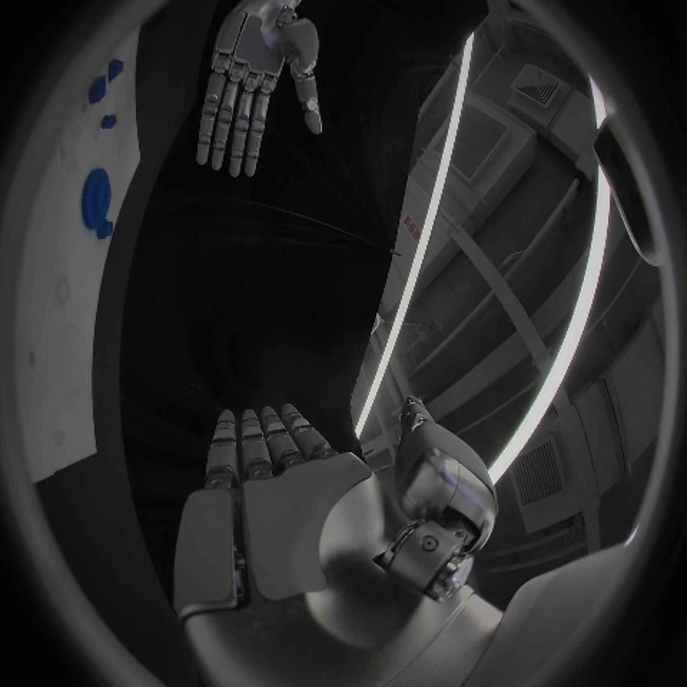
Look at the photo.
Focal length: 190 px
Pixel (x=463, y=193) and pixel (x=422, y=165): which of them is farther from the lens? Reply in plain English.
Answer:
Ranking pixel (x=463, y=193) and pixel (x=422, y=165) by depth, the farther comes out as pixel (x=422, y=165).
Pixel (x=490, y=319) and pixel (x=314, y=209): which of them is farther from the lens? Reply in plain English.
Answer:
Ranking pixel (x=490, y=319) and pixel (x=314, y=209) by depth, the farther comes out as pixel (x=490, y=319).
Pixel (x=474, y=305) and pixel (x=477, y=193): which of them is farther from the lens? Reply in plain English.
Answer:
Ranking pixel (x=474, y=305) and pixel (x=477, y=193) by depth, the farther comes out as pixel (x=474, y=305).
